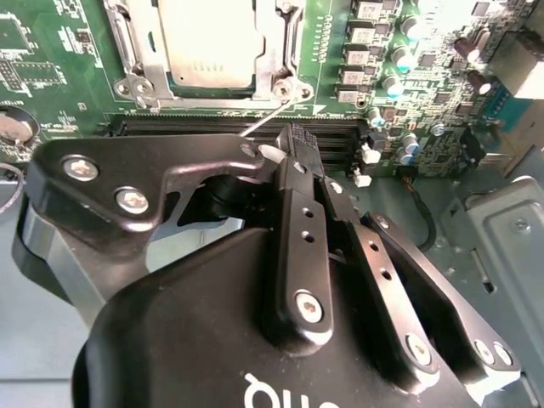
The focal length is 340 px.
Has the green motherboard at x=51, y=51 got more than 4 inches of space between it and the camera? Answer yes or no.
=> yes
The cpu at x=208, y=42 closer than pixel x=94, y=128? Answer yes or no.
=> yes
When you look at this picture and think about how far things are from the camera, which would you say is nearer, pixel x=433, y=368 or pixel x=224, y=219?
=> pixel x=433, y=368
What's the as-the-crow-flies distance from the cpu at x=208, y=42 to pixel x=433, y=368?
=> 5.8 inches
